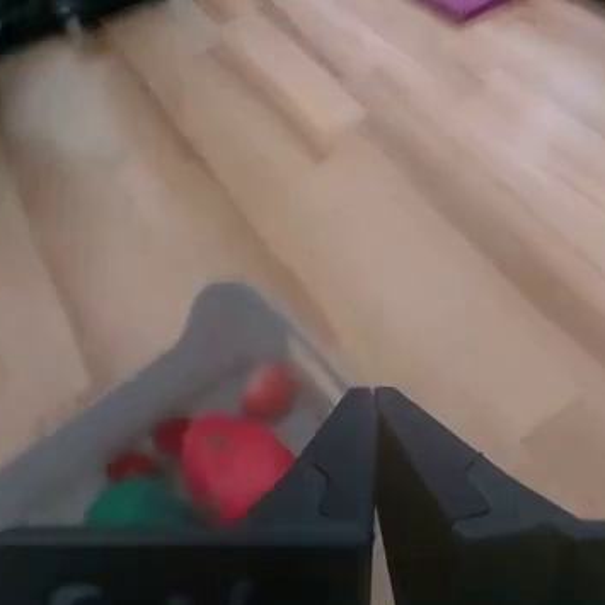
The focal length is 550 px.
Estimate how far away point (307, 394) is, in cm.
29.4
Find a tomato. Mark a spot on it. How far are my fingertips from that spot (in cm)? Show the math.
Where the fingertips would meet: at (378, 403), depth ≈ 10.9 cm
Tomato: at (236, 459), depth ≈ 25.5 cm
Ahead = object depth - fingertip depth = 25.5 - 10.9 = 14.6 cm
Right of the fingertips ≈ -5.2 cm
Down from the fingertips ≈ 5.1 cm
Total distance = sqrt(ahead^2 + right^2 + down^2) = sqrt(14.6^2 + (-5.2)^2 + 5.1^2) = 16.3 cm
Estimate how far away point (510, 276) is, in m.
0.348
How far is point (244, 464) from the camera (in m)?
0.254
